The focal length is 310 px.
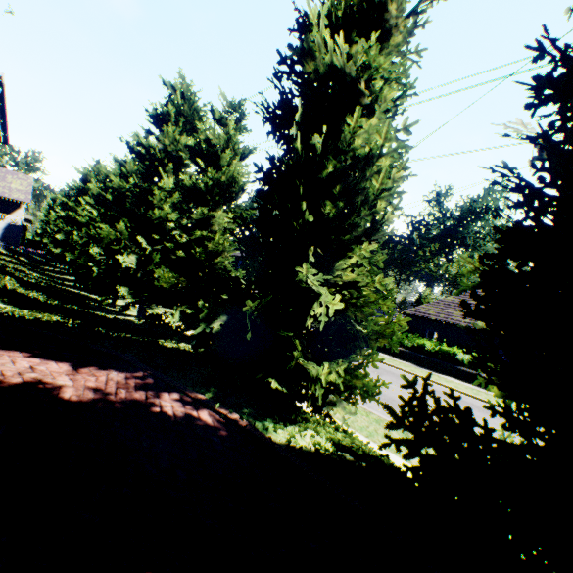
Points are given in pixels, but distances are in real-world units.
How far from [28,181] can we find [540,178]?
207ft

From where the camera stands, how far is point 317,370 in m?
5.73

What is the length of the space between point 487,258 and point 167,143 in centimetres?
1455

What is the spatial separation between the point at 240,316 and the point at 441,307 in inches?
926

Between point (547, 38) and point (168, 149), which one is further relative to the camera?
point (168, 149)

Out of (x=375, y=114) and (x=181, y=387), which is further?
(x=375, y=114)

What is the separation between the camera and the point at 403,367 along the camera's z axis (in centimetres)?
2002

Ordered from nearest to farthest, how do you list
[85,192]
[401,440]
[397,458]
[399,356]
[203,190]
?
[401,440] → [397,458] → [203,190] → [399,356] → [85,192]

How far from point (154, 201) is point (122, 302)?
12.0 meters

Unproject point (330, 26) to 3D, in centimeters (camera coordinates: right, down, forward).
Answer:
(94, -553, 687)

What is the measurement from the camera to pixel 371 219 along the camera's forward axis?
6617 millimetres

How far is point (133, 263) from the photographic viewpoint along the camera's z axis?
14.2 metres

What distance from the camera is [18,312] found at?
9759mm

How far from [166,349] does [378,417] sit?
732 centimetres

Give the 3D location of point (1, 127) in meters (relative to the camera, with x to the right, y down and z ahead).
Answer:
(-13.23, -7.34, 14.81)

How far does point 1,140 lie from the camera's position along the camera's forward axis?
55.8 feet

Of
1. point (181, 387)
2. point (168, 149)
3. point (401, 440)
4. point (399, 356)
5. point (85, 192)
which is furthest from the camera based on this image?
point (85, 192)

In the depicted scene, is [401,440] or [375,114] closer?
[401,440]

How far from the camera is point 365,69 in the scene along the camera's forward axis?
6.41 m

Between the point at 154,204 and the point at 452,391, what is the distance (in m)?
14.7

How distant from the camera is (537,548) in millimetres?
2843

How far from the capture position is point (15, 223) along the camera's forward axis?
4521 centimetres

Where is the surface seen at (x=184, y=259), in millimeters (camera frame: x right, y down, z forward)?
(-3527, -934, 10900)
